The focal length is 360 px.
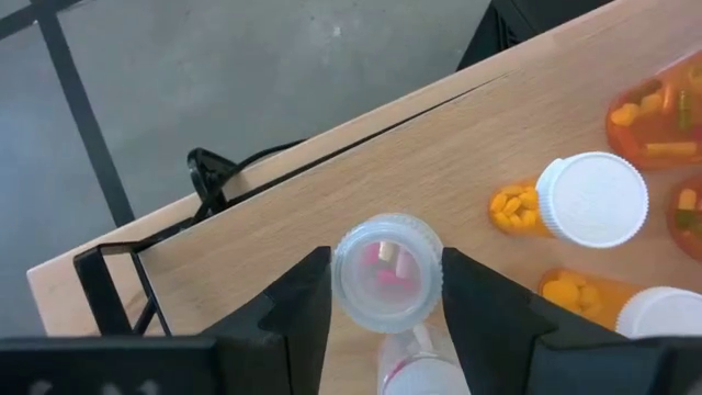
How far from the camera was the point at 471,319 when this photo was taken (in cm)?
8.3

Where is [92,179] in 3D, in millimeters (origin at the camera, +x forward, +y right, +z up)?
(1206, -897, 74)

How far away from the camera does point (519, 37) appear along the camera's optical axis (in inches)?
25.31

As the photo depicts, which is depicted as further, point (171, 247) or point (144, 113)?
point (144, 113)

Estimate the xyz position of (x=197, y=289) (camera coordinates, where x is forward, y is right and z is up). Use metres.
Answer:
(0.162, -0.071, -0.040)

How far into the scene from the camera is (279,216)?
16.1 cm

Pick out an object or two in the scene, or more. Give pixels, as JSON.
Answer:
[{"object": "clear bottle", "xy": [386, 272]}]

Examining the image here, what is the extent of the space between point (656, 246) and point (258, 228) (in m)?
0.174

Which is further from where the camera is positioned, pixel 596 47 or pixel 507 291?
pixel 596 47

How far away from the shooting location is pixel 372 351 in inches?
6.12

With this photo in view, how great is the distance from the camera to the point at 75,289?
1.041ft

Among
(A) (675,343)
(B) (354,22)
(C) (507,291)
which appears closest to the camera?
(A) (675,343)

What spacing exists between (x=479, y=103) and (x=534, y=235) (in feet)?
0.206

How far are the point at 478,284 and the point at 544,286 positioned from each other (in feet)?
0.293

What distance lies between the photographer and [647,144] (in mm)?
147

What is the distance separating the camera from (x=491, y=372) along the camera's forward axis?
0.074 meters

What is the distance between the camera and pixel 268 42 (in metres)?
1.183

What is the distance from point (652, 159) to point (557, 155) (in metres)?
0.037
